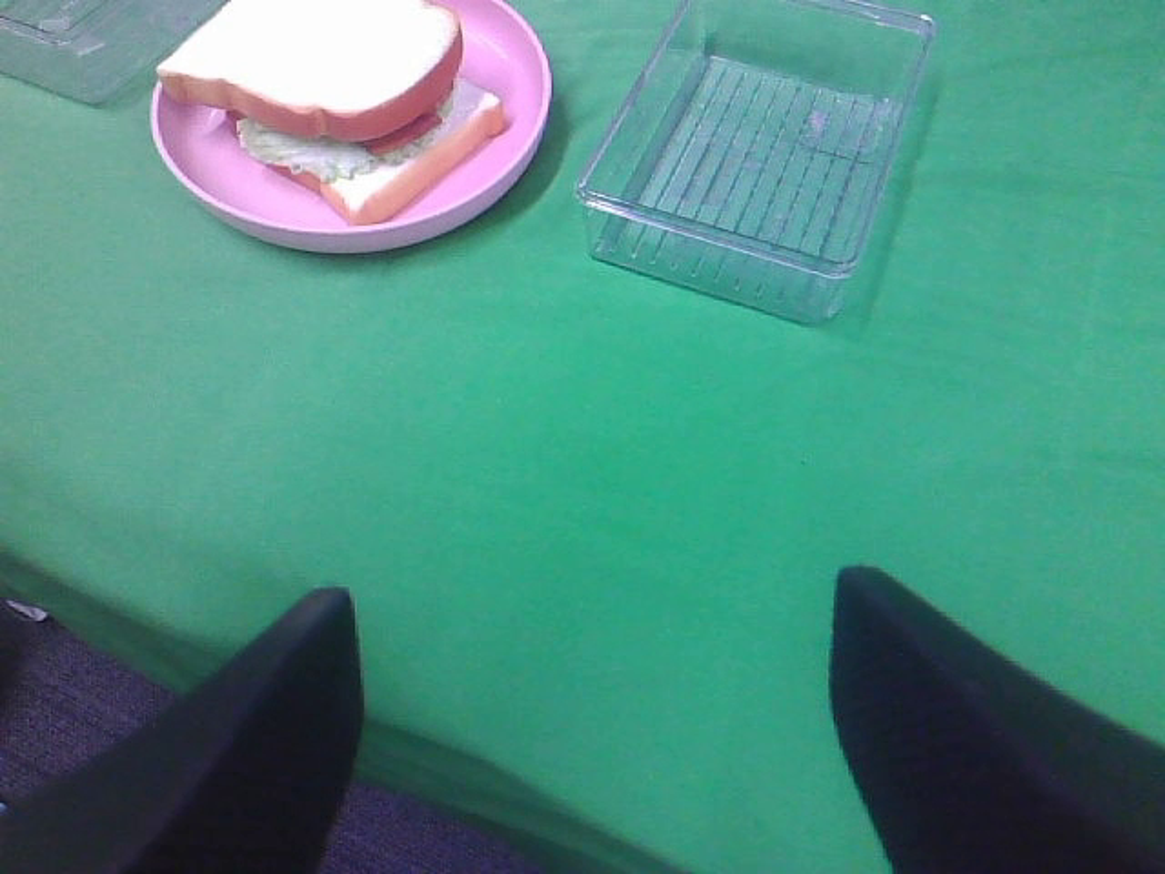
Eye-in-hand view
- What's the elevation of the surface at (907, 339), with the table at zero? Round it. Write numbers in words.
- Zero centimetres
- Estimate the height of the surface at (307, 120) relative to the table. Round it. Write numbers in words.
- Five centimetres
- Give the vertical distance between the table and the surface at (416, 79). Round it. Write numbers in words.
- Five centimetres
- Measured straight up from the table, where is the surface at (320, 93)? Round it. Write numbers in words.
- Five centimetres
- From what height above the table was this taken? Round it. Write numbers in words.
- Thirty-four centimetres
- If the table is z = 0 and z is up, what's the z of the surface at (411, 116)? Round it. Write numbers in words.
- Four centimetres
